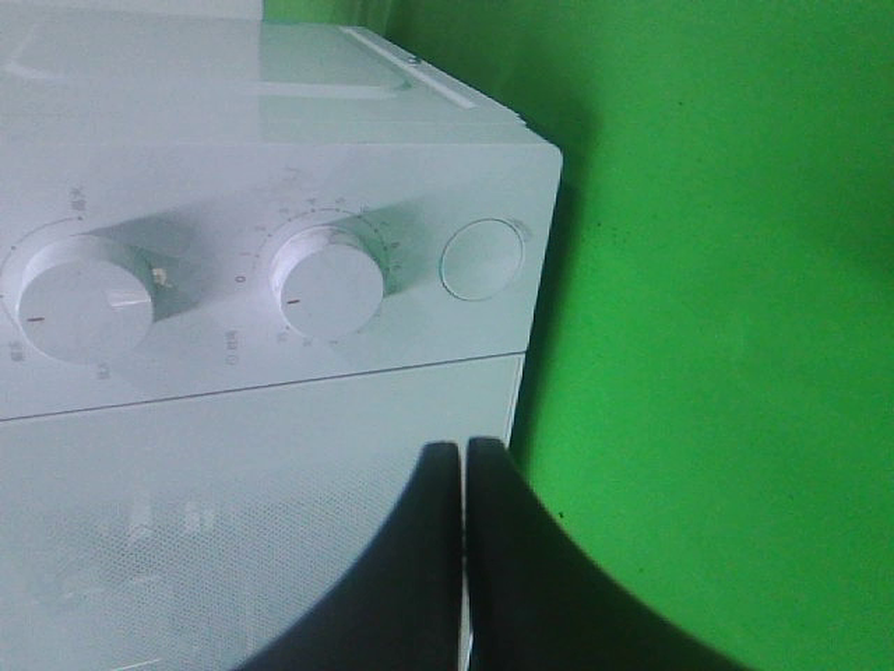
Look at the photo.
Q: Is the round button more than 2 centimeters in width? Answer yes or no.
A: yes
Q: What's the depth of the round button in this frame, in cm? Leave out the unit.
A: 26.7
